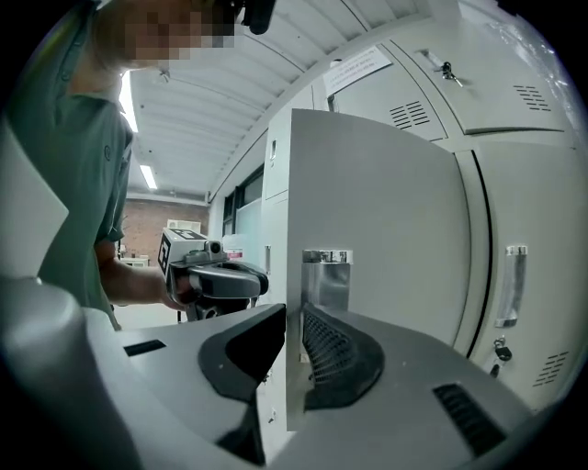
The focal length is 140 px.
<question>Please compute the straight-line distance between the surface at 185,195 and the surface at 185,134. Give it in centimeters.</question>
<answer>260.3 cm</answer>
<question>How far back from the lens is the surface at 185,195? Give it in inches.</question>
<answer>137.4 in</answer>
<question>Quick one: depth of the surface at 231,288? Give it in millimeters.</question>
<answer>146 mm</answer>
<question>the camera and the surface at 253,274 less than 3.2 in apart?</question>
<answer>no</answer>
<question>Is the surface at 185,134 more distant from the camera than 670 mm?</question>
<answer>yes</answer>
